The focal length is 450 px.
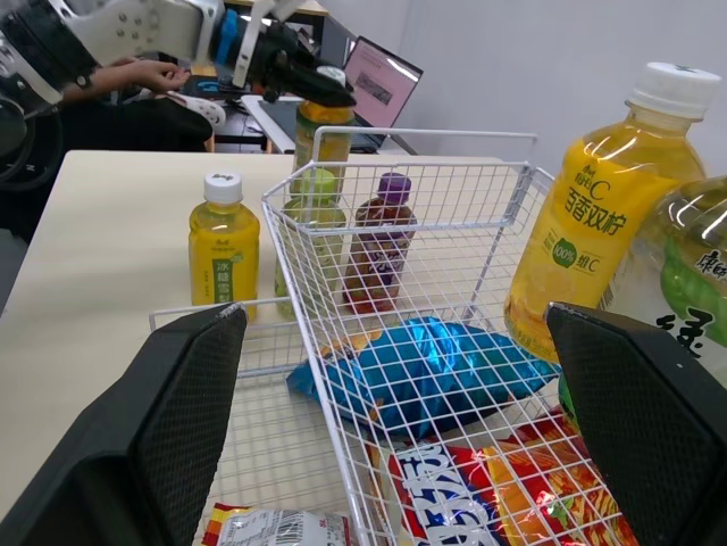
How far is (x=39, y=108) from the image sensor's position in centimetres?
35.2

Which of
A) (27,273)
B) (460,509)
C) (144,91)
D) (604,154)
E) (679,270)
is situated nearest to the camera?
(679,270)

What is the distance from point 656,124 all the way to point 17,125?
0.427 meters

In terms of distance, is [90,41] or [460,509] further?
[90,41]

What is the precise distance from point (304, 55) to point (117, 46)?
15.0cm

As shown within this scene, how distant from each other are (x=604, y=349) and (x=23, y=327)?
0.456m

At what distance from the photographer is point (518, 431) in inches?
11.18

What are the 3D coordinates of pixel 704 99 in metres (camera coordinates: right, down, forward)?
(0.127, -0.066, 0.165)

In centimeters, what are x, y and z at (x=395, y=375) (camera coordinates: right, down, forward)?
(2.0, 6.4, 28.9)

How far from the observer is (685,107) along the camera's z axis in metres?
0.166

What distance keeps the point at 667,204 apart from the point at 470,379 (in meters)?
0.171

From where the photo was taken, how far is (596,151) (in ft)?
0.617

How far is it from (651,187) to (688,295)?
0.051 meters

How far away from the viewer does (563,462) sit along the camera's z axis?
24.9 cm

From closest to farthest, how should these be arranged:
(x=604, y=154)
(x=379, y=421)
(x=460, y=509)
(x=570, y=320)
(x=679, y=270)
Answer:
(x=570, y=320) → (x=679, y=270) → (x=604, y=154) → (x=460, y=509) → (x=379, y=421)

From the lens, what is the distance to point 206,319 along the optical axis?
0.082 m

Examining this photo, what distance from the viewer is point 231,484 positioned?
0.985 feet

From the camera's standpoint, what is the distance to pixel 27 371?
349mm

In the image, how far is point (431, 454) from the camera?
257 millimetres

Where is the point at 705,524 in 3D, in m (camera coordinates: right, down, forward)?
(0.047, 0.034, 0.061)

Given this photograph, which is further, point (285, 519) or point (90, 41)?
point (90, 41)

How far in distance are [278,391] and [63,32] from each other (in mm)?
320

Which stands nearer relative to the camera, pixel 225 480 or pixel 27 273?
pixel 225 480
